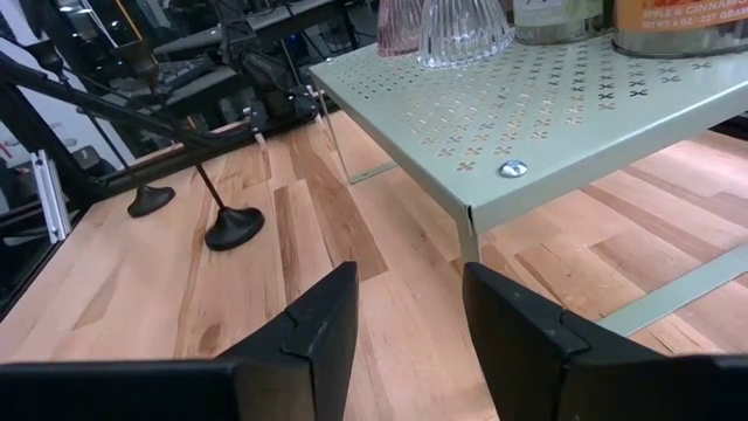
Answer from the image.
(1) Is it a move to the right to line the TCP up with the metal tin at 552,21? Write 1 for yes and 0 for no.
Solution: 1
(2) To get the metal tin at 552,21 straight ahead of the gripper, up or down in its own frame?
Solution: up
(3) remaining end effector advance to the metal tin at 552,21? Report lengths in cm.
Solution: 15.7
